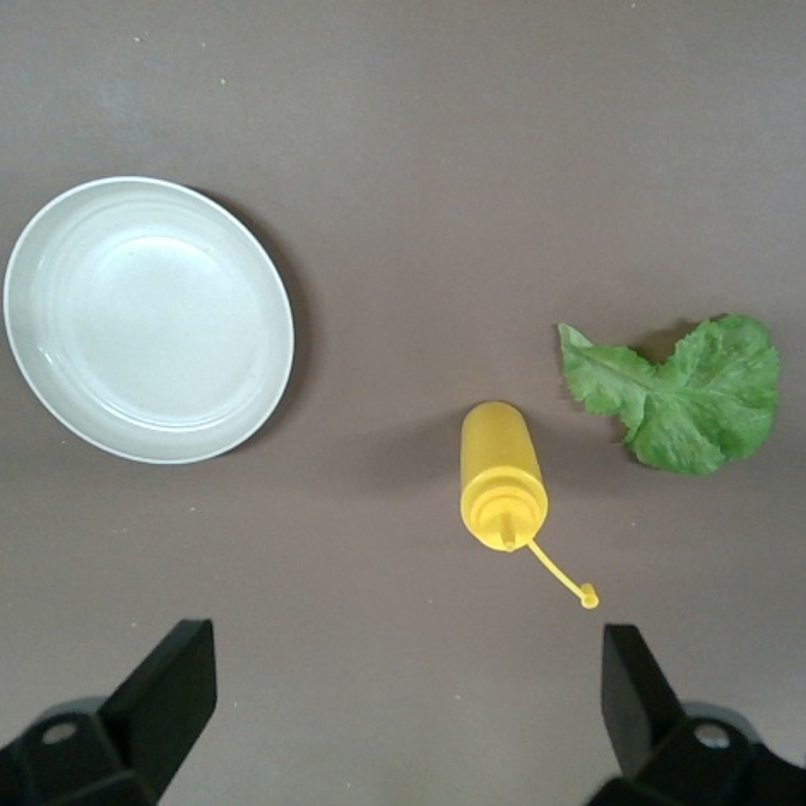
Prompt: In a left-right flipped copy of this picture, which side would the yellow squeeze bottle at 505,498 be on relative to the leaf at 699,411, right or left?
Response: right

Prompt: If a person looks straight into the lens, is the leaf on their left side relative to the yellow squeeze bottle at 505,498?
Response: yes

